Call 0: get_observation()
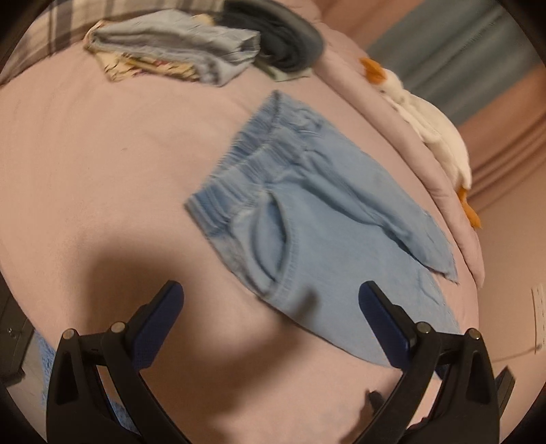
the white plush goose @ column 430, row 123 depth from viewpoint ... 56 centimetres
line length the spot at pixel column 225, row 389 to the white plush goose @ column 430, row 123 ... 91 centimetres
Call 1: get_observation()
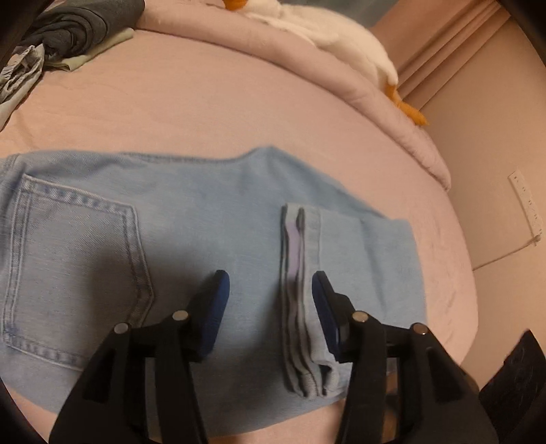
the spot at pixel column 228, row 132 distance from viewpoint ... 19 centimetres
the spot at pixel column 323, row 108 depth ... 34 centimetres
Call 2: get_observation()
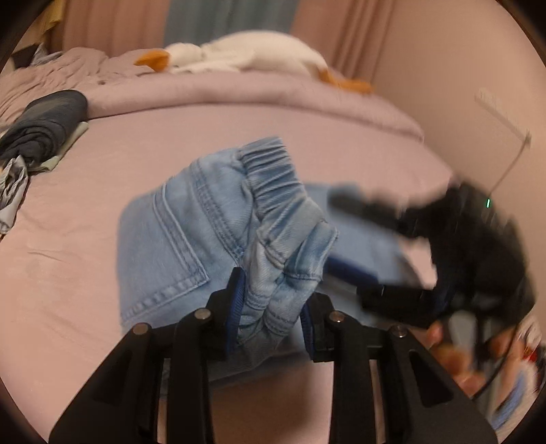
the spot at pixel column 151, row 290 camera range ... 13 centimetres
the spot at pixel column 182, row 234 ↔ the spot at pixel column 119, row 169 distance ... 19 centimetres
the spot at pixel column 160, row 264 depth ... 14 centimetres
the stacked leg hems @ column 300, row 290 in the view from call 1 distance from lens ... 14 centimetres
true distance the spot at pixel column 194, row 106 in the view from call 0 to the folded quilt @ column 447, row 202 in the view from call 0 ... 75 centimetres
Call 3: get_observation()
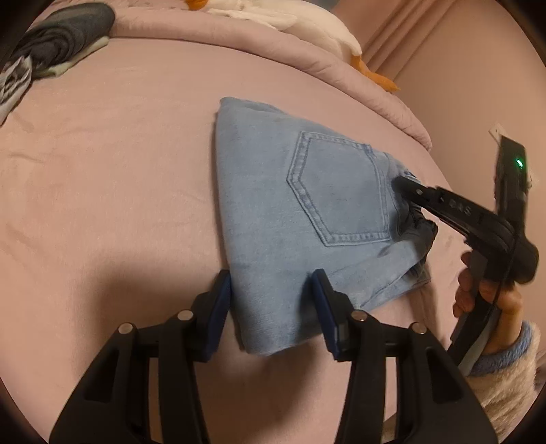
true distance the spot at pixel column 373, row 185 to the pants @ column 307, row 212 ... 9 centimetres
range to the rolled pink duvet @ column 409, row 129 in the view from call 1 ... 51 centimetres
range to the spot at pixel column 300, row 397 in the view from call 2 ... 11 centimetres
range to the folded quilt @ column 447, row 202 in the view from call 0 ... 52 centimetres
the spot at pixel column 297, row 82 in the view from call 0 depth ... 36 centimetres
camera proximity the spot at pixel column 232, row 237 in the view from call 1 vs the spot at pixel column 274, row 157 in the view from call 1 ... the spot at pixel column 232, row 237 in the view from call 1
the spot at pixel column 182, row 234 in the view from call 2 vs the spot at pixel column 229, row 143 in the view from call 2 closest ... the spot at pixel column 182, row 234 in the view from call 2
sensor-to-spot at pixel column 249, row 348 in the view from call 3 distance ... 10 centimetres
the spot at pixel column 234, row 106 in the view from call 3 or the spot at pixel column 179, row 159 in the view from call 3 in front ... the spot at pixel column 179, row 159 in the view from call 3
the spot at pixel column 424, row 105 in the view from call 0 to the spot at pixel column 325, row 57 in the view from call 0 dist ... 52 centimetres
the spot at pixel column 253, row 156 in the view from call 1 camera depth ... 18 centimetres
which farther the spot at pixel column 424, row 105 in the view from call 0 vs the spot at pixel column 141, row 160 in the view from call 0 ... the spot at pixel column 424, row 105 in the view from call 0
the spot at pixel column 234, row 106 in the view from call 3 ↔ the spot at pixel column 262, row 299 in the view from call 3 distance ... 17 centimetres
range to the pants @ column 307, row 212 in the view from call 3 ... 15 centimetres
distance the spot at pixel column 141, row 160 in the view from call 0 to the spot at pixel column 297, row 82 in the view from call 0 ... 36 centimetres
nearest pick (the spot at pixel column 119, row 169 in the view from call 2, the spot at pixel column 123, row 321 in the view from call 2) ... the spot at pixel column 123, row 321 in the view from call 2
